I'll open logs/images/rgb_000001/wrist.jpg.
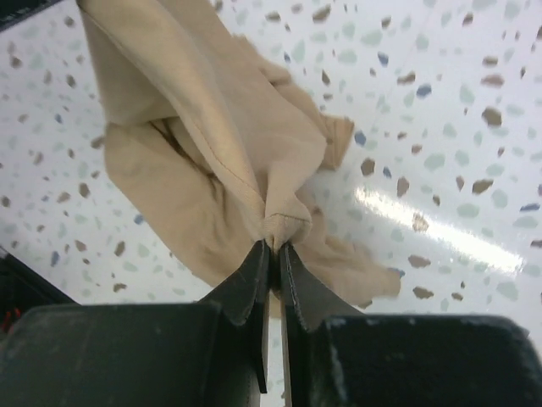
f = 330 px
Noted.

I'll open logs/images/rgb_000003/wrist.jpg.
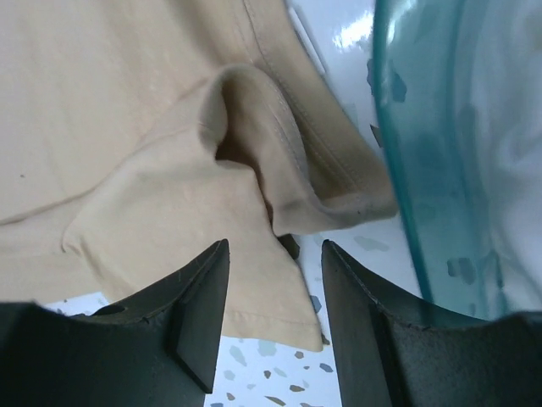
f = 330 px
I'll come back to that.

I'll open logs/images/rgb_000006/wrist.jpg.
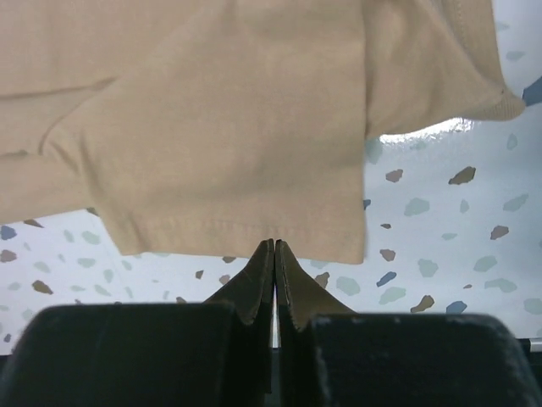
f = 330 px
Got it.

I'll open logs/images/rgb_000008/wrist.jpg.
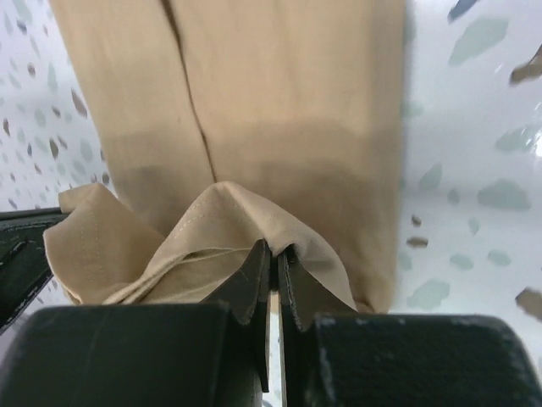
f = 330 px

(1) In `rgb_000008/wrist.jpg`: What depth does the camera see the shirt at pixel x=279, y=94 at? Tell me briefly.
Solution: Depth: 172 mm.
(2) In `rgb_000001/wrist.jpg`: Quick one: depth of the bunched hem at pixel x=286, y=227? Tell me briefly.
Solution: I'd estimate 142 mm.
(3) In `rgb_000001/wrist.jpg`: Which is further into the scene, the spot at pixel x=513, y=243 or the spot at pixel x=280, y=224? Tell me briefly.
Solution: Looks like the spot at pixel x=513, y=243.
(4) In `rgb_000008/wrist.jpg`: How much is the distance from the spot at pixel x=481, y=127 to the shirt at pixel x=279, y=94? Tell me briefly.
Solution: It's about 94 mm.
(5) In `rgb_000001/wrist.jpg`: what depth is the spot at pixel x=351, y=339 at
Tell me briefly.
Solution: Close to 32 mm.
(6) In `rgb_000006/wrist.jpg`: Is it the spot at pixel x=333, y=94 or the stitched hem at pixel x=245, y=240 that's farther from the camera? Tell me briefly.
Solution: The stitched hem at pixel x=245, y=240, by depth.
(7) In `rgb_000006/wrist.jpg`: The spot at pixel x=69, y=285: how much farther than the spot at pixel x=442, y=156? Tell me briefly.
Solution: Just about 100 mm.
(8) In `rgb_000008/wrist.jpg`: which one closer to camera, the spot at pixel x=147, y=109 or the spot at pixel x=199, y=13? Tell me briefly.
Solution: The spot at pixel x=199, y=13, it seems.
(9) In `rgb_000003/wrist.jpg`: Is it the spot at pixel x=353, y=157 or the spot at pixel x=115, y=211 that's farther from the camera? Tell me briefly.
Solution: The spot at pixel x=115, y=211 sits farther back.
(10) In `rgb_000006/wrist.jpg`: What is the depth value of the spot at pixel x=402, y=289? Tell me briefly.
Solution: It's 232 mm away.
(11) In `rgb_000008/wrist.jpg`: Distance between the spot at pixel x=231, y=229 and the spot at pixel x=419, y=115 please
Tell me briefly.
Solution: They're about 103 mm apart.
